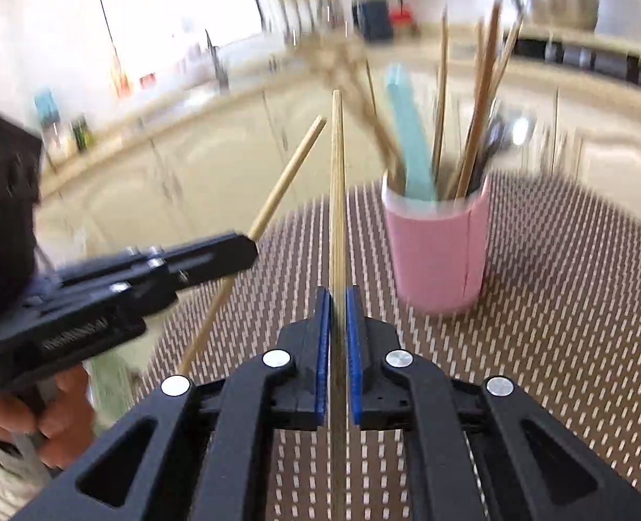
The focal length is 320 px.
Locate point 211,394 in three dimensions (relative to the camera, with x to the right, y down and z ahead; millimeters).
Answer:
(-29, 36, 78)

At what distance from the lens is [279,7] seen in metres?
1.32

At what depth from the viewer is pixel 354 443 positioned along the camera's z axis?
214 millimetres

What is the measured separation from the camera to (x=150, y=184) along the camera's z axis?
1.02m

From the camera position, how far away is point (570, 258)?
277 mm

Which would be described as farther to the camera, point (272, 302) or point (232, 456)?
point (272, 302)

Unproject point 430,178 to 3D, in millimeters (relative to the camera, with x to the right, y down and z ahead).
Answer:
(79, -58, 219)

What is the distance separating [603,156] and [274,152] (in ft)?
3.43

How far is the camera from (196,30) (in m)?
1.29

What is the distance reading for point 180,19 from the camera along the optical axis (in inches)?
48.22

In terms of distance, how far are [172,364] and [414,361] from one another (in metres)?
0.29

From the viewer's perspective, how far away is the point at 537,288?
267mm

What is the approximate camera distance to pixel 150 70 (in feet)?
4.27

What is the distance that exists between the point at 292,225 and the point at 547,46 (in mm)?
790

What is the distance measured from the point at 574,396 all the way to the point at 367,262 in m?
0.26

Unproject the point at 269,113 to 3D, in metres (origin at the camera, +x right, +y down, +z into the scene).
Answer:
(-0.188, -0.522, 1.075)

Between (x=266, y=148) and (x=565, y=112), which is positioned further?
(x=266, y=148)

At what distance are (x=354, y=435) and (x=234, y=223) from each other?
109.5 centimetres

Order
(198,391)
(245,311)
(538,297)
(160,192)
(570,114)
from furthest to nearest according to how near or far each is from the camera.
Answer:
(160,192)
(570,114)
(245,311)
(538,297)
(198,391)

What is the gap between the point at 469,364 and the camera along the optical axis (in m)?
0.24

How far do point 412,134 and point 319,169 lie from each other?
108.5 centimetres

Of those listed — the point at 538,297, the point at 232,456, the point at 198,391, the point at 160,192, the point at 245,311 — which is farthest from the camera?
the point at 160,192

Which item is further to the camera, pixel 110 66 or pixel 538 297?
pixel 110 66
